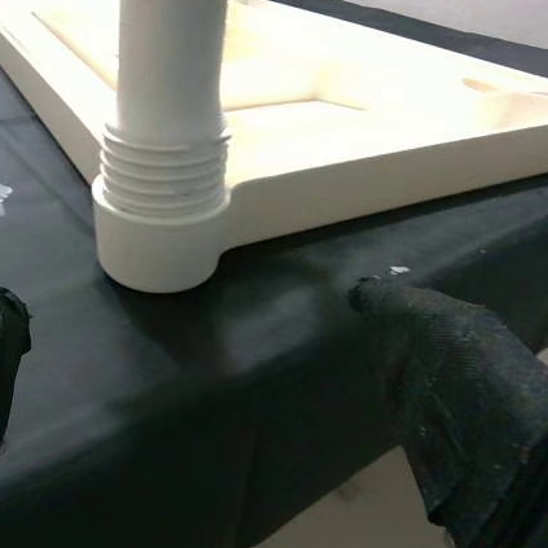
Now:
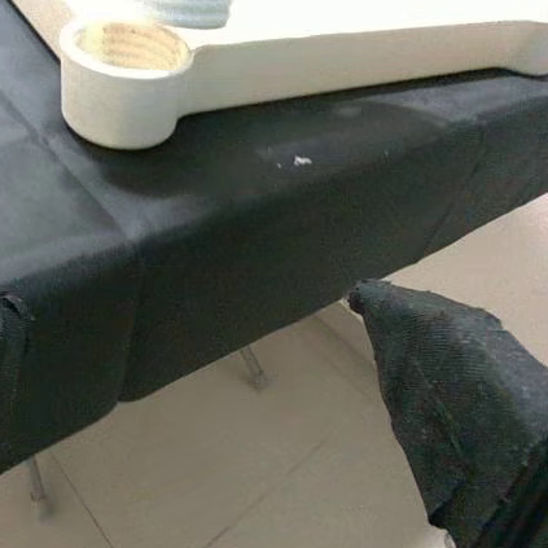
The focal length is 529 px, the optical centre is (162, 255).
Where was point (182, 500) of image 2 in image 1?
out of view
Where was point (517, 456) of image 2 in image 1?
on the gripper
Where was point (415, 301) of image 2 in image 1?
on the gripper
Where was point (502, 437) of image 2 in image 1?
on the gripper
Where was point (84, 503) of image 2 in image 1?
out of view
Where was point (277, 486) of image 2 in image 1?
out of view
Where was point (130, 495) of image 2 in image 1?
out of view
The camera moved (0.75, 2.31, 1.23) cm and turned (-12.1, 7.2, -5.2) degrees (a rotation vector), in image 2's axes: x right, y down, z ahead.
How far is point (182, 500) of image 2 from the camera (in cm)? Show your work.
Same point in image 1: out of view, so can't triangulate
Estimated depth ≈ 80.0 cm
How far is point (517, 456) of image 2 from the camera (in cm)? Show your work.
Same point in image 1: it moves with the camera, so can't triangulate
Estimated depth ≈ 6.2 cm
